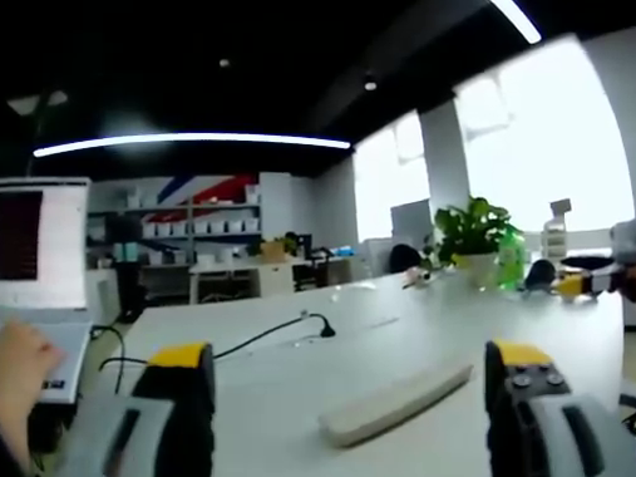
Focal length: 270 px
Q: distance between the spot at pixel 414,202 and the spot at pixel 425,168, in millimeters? roughly 518 millimeters
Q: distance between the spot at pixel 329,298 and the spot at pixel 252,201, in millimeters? roughly 4472 millimeters
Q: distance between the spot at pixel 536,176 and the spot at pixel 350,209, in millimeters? roughly 3352 millimeters
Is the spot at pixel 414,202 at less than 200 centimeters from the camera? no
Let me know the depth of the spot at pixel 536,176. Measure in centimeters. It's about 179.6 centimeters away.
